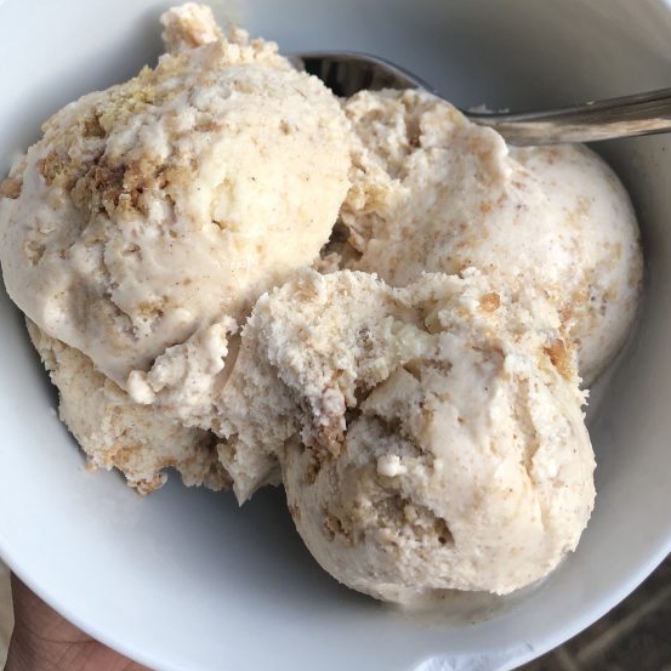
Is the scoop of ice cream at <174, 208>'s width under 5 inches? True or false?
true
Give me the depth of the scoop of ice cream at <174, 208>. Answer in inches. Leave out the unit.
8.3
